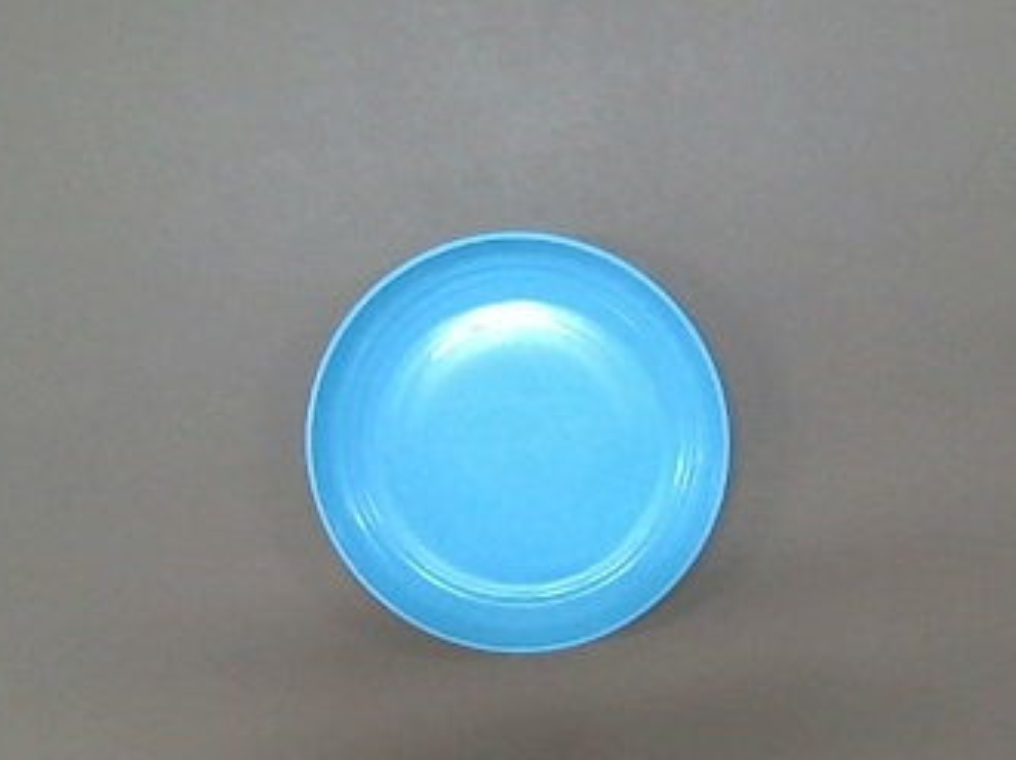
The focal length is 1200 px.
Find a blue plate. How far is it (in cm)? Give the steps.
Pixel: (521, 420)
Endpoints: (309, 443), (728, 443)
Size in the image = 728 − 309 = 419 px
True size ≈ 19.6 cm
Distance = focal length × true size ÷ size in the image = 1200 × 19.6 ÷ 419 = 56.1 cm
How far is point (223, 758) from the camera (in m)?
0.609
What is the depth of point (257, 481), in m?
0.584
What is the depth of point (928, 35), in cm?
54.9
